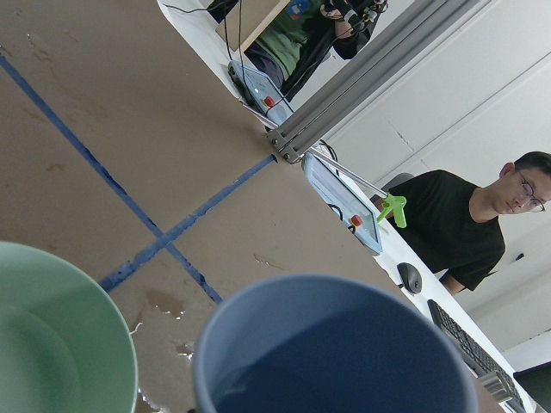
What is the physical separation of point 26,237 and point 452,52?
245.7cm

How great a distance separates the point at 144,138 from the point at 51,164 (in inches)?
4.95

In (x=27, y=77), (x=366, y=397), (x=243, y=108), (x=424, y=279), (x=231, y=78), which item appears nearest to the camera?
(x=366, y=397)

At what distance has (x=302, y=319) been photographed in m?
0.173

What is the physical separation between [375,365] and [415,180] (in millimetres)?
1525

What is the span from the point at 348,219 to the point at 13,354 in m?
0.841

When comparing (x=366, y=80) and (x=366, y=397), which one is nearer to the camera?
(x=366, y=397)

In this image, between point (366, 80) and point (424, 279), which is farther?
point (424, 279)

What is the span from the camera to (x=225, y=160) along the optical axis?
52.8 centimetres

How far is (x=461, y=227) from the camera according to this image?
1.541 m

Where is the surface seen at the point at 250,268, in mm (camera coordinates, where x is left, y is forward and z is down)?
(27, 418, 67)

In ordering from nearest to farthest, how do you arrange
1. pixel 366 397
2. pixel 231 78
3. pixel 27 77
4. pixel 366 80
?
pixel 366 397 < pixel 27 77 < pixel 366 80 < pixel 231 78

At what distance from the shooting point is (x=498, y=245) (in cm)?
155.3

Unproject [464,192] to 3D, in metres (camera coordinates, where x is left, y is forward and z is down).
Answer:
(-0.732, 1.550, -0.050)

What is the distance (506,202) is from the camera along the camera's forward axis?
1.446 m

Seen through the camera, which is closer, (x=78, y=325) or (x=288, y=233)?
(x=78, y=325)

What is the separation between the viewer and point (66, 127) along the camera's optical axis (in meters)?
0.341

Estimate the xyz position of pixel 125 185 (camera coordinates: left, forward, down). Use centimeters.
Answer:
(13.4, 35.3, -1.8)

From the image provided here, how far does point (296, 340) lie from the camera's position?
176 mm

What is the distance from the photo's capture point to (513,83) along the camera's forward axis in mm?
2204

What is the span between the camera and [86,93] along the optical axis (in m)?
0.392

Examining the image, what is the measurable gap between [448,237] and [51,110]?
4.905 ft

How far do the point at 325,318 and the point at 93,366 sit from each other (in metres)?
0.130
